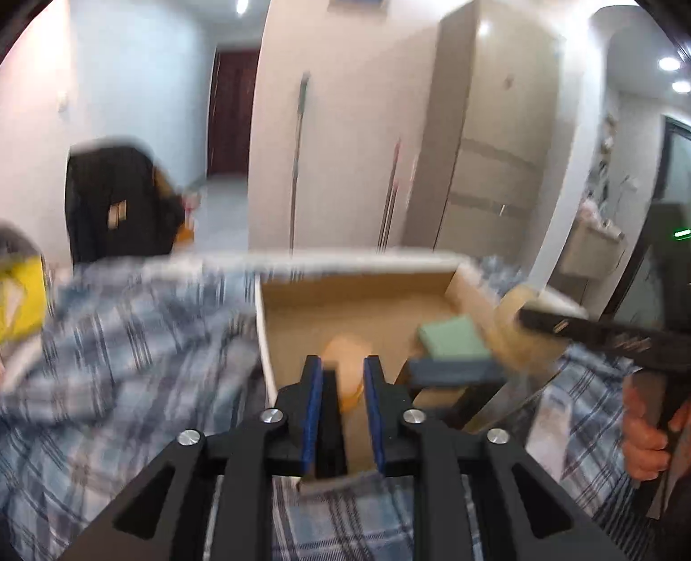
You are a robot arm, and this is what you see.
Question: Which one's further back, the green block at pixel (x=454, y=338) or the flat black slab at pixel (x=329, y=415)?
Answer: the green block

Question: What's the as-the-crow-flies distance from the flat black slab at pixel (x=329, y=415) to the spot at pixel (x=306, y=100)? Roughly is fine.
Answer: 1.5 meters

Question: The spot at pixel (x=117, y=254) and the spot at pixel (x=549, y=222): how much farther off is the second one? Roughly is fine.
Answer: 0.3 meters

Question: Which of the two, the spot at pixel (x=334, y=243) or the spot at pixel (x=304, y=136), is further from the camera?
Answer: the spot at pixel (x=334, y=243)

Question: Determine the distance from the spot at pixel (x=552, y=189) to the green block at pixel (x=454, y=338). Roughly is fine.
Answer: 1.6 meters

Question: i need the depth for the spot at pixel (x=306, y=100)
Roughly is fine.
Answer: 1.2 meters

